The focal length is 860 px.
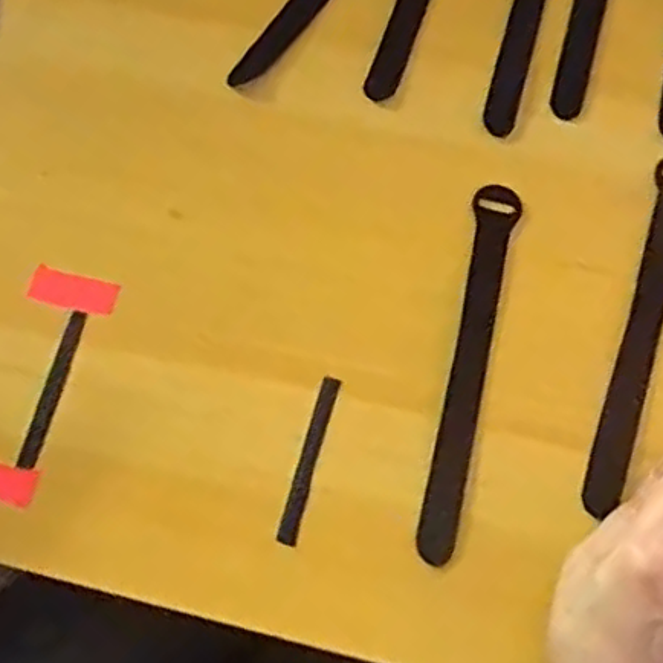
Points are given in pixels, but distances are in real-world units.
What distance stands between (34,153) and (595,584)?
0.370 metres

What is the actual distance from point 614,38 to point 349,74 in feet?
0.517

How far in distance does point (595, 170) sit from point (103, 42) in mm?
294

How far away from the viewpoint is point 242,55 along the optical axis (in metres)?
0.499

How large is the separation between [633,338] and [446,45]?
0.197 m

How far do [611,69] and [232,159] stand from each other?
22.6 cm

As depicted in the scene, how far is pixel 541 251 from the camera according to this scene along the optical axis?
1.527ft

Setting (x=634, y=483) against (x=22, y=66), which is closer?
(x=634, y=483)

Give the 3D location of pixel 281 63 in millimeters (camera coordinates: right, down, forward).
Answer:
(-30, -160, 501)

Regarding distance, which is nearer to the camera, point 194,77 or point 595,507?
point 595,507

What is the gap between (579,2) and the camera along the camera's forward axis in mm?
503

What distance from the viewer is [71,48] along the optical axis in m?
0.494

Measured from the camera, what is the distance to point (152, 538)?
44.3 centimetres

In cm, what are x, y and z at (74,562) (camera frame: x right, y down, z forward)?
(-12.9, 11.4, 44.2)

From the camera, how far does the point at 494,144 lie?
48.0 centimetres

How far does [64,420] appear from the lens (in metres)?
0.456

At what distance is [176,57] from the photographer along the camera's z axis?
496 millimetres

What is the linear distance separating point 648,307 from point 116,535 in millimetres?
297

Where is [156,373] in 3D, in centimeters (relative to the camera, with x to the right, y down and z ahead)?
(-9.4, 2.2, 46.4)

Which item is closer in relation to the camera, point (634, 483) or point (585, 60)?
point (634, 483)

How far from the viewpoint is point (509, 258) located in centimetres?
46.4
